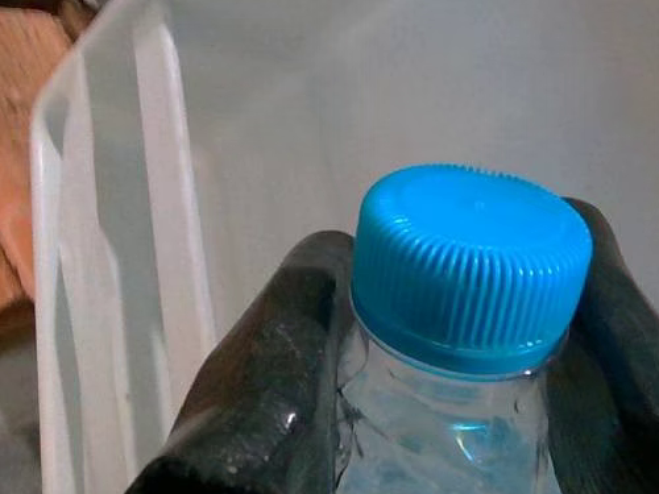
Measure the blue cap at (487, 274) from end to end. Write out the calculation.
Real size: about 2.8 cm
Endpoints: (355, 249), (580, 293)
Size in the image = sqrt((580 - 355)^2 + (293 - 249)^2) = 229 px
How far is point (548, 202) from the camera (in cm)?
7.3
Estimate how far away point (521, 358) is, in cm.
6.4
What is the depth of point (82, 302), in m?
0.213
